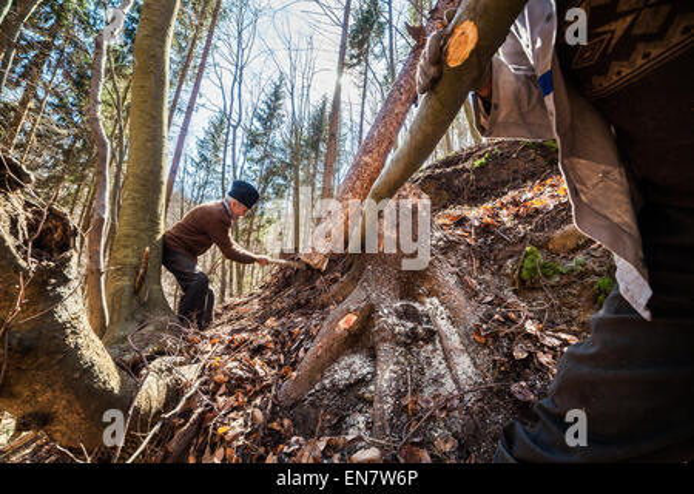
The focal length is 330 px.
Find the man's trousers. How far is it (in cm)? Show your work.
Pixel: (192, 289)
Edge pixels: (165, 243), (205, 326)
Size in pixels = sqrt((205 - 165)**2 + (326 - 243)**2) = 92 px
Physical size ~ 69.6 cm
Distance = focal length * physical size / size in pixels = 330 * 69.6 / 92 = 249.7 cm
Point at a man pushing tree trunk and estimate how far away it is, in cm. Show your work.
Pixel: (199, 243)
Edge pixels: (179, 318), (235, 181)
Size in pixels = sqrt((235 - 179)**2 + (318 - 181)**2) = 148 px
Physical size ~ 116.9 cm
Distance = focal length * physical size / size in pixels = 330 * 116.9 / 148 = 260.7 cm
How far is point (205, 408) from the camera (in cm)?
148.8
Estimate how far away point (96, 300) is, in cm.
180.4
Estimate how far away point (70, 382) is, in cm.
112.0
